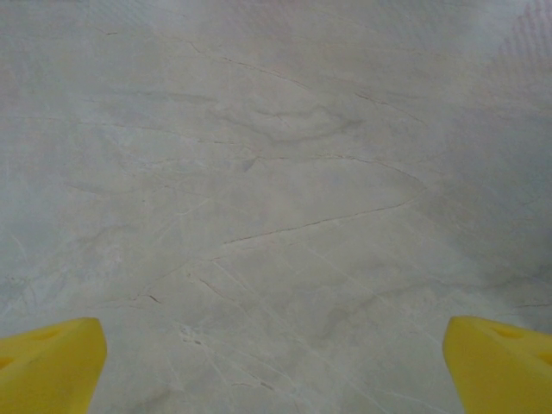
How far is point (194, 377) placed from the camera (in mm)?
129

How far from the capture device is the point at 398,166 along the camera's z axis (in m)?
0.201

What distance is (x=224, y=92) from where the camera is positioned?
232 mm

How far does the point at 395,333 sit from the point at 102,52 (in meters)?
0.270

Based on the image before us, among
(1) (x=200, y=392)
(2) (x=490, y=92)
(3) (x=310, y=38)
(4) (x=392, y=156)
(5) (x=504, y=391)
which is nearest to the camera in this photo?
(5) (x=504, y=391)

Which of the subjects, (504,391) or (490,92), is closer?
(504,391)

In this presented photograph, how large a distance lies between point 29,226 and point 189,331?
9.6 centimetres

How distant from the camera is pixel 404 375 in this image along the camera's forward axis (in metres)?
0.134

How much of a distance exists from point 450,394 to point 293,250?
86 mm

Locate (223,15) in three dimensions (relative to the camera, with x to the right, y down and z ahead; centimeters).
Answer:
(-4.2, -16.9, 29.6)

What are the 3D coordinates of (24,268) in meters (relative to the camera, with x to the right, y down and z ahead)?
(-0.110, 0.027, 0.150)

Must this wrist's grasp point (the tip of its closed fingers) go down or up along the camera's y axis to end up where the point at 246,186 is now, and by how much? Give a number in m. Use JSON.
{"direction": "up", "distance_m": 0.047}

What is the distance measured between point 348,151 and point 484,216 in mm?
83

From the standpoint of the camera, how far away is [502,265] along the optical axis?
166mm

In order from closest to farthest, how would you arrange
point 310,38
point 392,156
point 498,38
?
point 392,156 < point 310,38 < point 498,38

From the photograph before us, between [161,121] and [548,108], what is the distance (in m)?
0.274

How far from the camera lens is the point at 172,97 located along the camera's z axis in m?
0.225

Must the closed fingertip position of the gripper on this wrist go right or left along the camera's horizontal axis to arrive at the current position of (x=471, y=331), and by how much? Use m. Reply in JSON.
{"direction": "right", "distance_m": 0.048}

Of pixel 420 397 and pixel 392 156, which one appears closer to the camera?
pixel 420 397

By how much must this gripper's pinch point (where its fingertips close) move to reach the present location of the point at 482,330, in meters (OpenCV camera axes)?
(0.049, -0.006, -0.014)

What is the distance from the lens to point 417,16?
1.042 ft

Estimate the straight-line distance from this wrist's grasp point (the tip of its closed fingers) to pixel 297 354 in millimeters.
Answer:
51

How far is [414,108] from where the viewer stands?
0.236 meters

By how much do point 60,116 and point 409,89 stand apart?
0.238 metres

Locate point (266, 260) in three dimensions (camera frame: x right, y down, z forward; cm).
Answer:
(-0.2, 2.4, 16.0)

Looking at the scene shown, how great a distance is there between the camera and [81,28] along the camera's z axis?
10.56 inches
